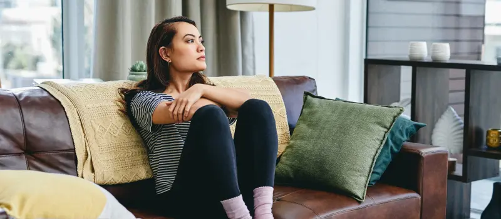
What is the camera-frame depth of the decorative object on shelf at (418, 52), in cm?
329.7
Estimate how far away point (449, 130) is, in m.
3.12
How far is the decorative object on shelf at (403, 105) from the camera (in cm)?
359.0
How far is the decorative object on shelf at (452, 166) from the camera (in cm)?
302.3
